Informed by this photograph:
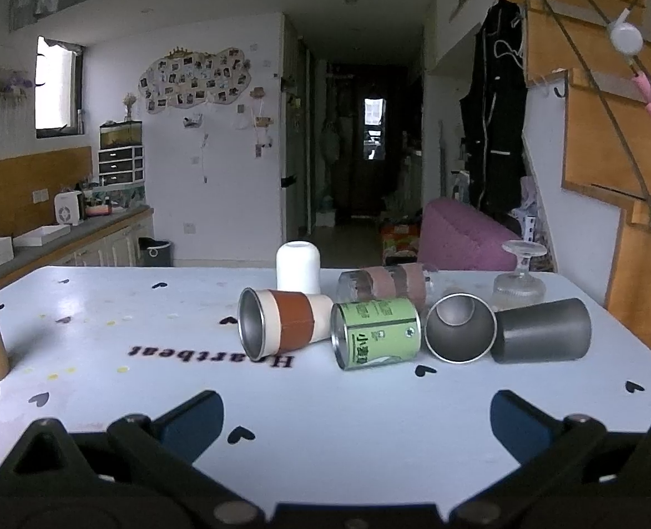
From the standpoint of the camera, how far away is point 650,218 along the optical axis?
0.466 metres

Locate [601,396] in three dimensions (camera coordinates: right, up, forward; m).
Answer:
(0.282, -0.132, 0.339)

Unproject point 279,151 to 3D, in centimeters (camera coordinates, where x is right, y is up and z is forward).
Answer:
(-32.1, 77.1, 274.9)

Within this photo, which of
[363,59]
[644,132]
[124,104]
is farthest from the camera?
[363,59]

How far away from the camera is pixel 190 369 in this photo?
1.393 ft

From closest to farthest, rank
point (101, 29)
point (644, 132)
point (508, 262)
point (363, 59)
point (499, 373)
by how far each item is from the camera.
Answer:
point (499, 373) → point (644, 132) → point (508, 262) → point (101, 29) → point (363, 59)

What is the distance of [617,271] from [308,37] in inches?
129.78

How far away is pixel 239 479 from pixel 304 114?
3549 millimetres

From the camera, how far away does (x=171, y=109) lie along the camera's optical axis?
2710mm

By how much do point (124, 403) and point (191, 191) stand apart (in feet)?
8.893

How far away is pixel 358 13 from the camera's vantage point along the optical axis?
2.463m

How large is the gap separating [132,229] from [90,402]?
261.0cm

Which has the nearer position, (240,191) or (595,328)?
(595,328)

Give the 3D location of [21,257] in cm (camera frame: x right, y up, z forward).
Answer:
(-154.8, 6.6, 167.7)

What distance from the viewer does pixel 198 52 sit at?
258.2 cm

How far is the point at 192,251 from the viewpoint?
2997 mm

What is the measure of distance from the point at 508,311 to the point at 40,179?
2895 mm

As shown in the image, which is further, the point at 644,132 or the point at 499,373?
the point at 644,132

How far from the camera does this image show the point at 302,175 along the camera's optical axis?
354.1 cm

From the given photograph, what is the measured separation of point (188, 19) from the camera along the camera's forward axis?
2.413m

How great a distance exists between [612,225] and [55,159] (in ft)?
10.152

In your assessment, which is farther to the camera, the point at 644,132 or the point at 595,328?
the point at 644,132

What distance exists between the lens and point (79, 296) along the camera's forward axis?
0.632 metres
